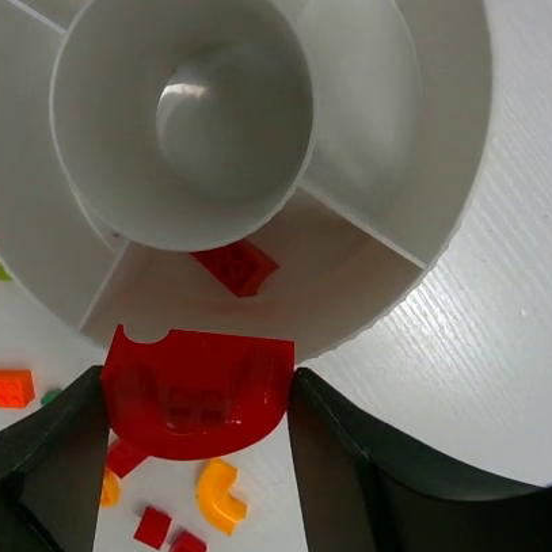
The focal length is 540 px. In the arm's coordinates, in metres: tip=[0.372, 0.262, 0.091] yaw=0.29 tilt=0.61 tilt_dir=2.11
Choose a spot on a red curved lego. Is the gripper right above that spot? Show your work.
Red curved lego: at (191, 395)
Going straight down, the gripper lands at: (199, 376)
Gap right in the image ≈ 0.001 m
Gap up in the image ≈ 0.001 m
Image right, in the arm's axes = (cos(yaw), sin(yaw)) = (cos(0.29), sin(0.29)) = (0.958, 0.286)
Image up, in the arm's axes = (-sin(yaw), cos(yaw)) = (-0.286, 0.958)
Move = gap right × image right + gap up × image up = 0.001 × (0.958, 0.286) + 0.001 × (-0.286, 0.958) = (0.001, 0.001) m
Target = tip + move = (0.372, 0.262) + (0.001, 0.001) = (0.373, 0.263) m
Length of the move = √(0.001² + 0.001²) = 0.001 m
Lined up (within 0.02 m)? 0.001 < 0.02, so yes
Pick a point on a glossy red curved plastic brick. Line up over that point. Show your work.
Glossy red curved plastic brick: at (240, 265)
Going straight down, the gripper lands at: (199, 376)
Gap right in the image ≈ 0.004 m
Gap up in the image ≈ 0.018 m
Image right, in the arm's axes = (cos(yaw), sin(yaw)) = (cos(0.29), sin(0.29)) = (0.958, 0.286)
Image up, in the arm's axes = (-sin(yaw), cos(yaw)) = (-0.286, 0.958)
Move = gap right × image right + gap up × image up = 0.004 × (0.958, 0.286) + 0.018 × (-0.286, 0.958) = (-0.001, 0.018) m
Target = tip + move = (0.372, 0.262) + (-0.001, 0.018) = (0.371, 0.280) m
Length of the move = √((-0.001)² + 0.018²) = 0.018 m
Already lined up (within 0.02 m)? 0.018 < 0.02, so yes
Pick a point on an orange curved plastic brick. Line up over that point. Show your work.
Orange curved plastic brick: at (221, 510)
Going straight down, the gripper lands at: (199, 376)
Gap right in the image ≈ -0.008 m, ignoring height (the point only appears right of the landing spot because of the viewpoint)
Gap up in the image ≈ -0.122 m
Image right, in the arm's axes = (cos(yaw), sin(yaw)) = (cos(0.29), sin(0.29)) = (0.958, 0.286)
Image up, in the arm's axes = (-sin(yaw), cos(yaw)) = (-0.286, 0.958)
Move = gap right × image right + gap up × image up = -0.008 × (0.958, 0.286) + (-0.122) × (-0.286, 0.958) = (0.027, -0.119) m
Target = tip + move = (0.372, 0.262) + (0.027, -0.119) = (0.399, 0.143) m
Length of the move = √(0.027² + (-0.119)²) = 0.122 m
Already lined up (within 0.02 m)? 0.122 ≥ 0.02, so no
